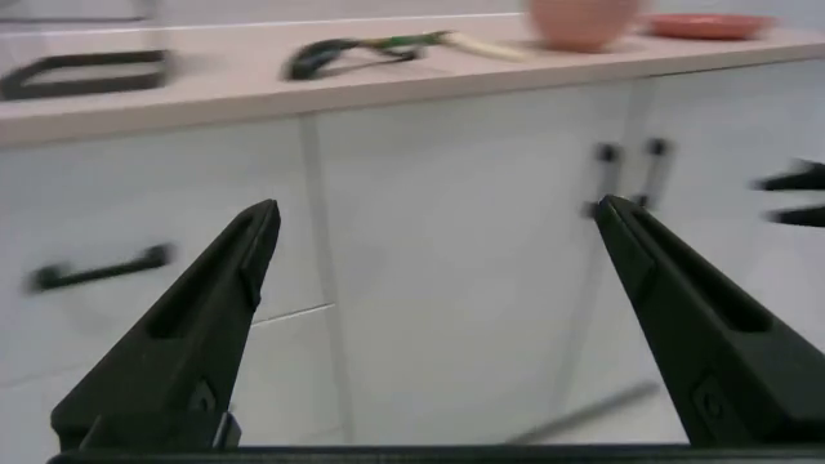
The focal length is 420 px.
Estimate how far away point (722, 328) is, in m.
0.080
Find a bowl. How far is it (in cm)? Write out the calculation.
Location: (580, 25)
Endpoints: (534, 26), (628, 26)
Size in pixels = 628 - 534 = 94 px
Real size ~ 11.0 cm
Distance = focal length * real size / size in pixels = 420 * 11.0 / 94 = 49.1 cm
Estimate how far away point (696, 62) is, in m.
0.503
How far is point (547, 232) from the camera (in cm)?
56.1
